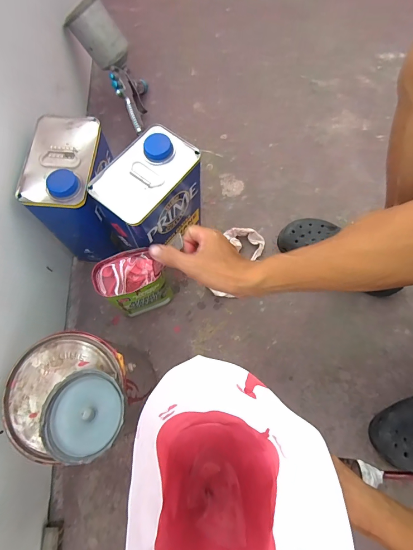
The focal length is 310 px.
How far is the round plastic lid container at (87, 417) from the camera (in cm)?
39.0
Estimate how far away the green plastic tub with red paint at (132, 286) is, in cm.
58.8
